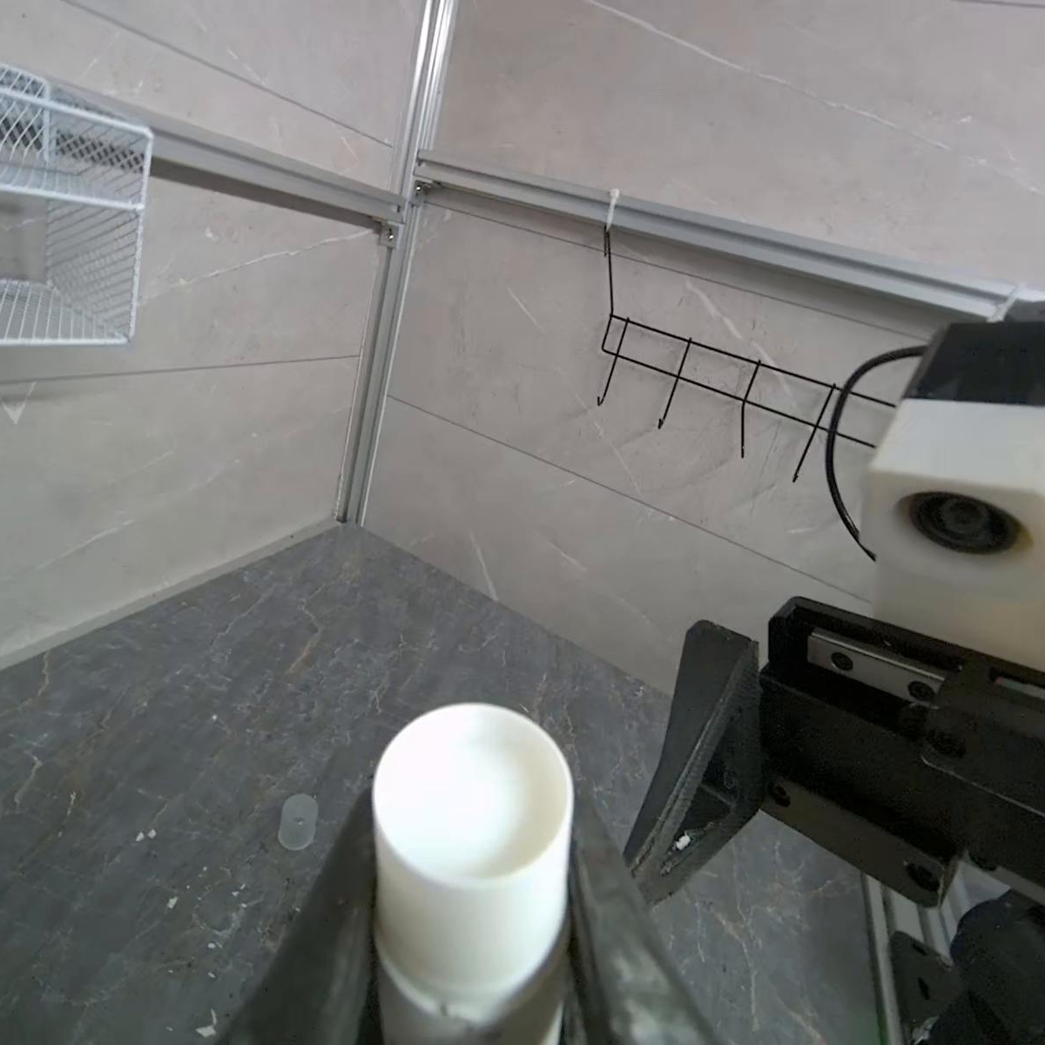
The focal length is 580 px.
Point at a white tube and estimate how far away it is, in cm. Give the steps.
Location: (474, 799)
Endpoints: (377, 873), (566, 872)
Apparent size = sqrt((566 - 377)^2 + (873 - 872)^2) = 189 px
True size ≈ 2.0 cm
Distance from the camera = focal length * true size / apparent size = 580 * 2.0 / 189 = 6.1 cm
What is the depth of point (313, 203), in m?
0.66
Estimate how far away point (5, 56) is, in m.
0.39
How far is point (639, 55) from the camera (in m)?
0.62
